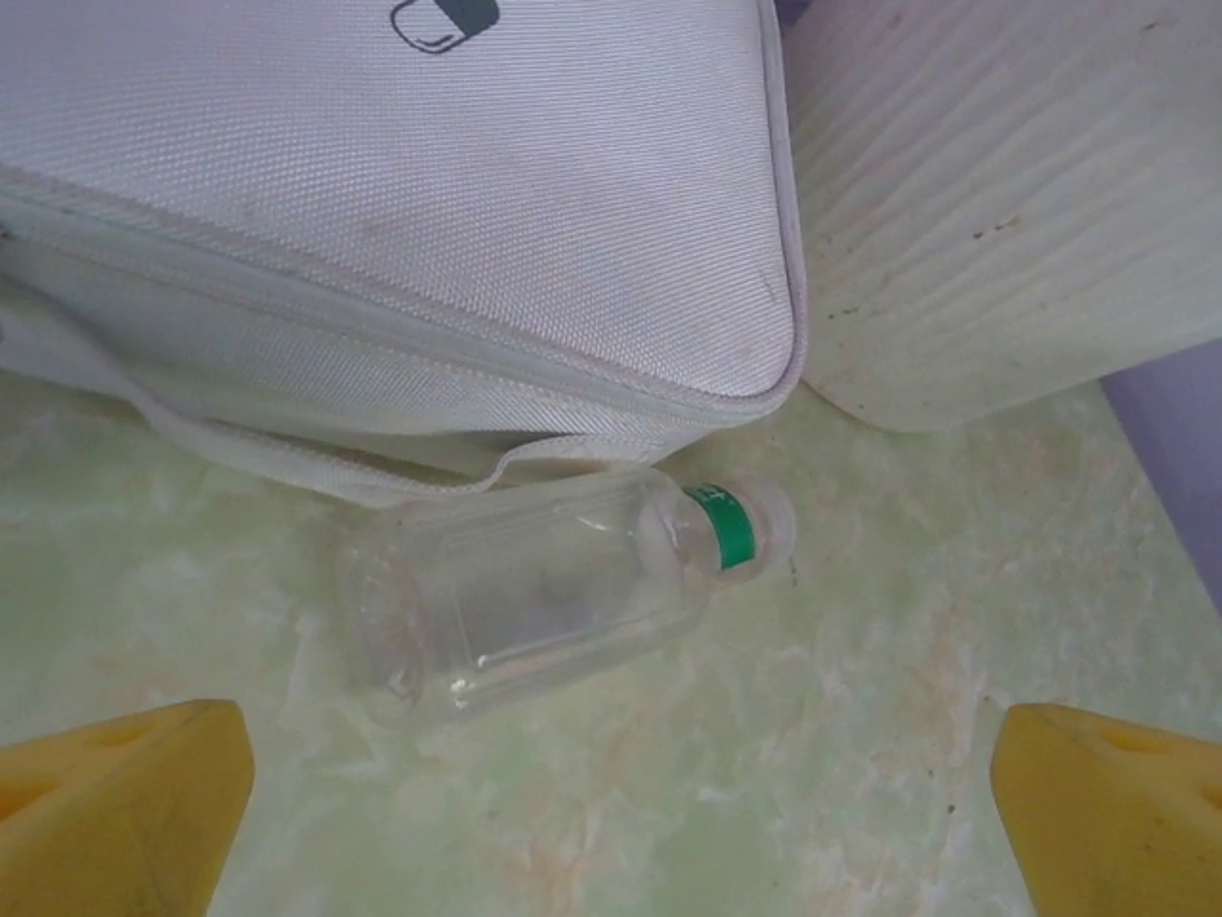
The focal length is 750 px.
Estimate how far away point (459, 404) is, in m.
0.203
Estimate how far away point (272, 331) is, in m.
0.172
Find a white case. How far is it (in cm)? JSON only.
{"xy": [447, 234], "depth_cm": 17.9}
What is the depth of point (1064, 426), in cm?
49.8
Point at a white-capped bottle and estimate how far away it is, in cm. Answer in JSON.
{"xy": [482, 600], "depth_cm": 19.2}
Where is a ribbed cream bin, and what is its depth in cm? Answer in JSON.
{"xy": [1007, 157], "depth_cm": 25.4}
